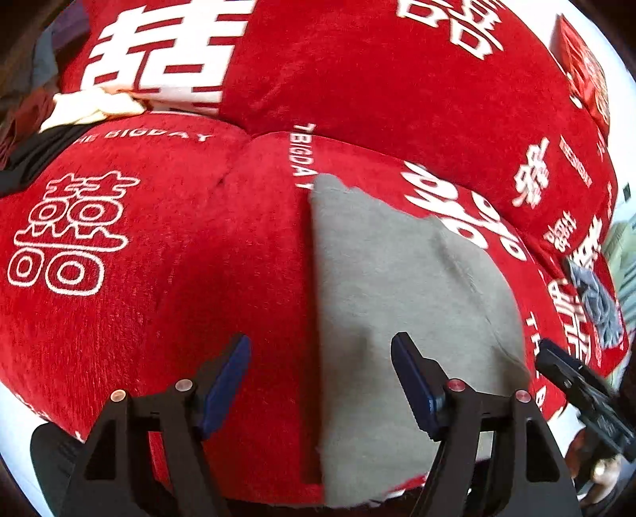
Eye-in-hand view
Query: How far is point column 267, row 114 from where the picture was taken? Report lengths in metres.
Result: 0.37 m
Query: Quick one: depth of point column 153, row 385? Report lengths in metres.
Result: 0.14 m
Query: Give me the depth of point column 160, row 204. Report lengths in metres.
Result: 0.22 m
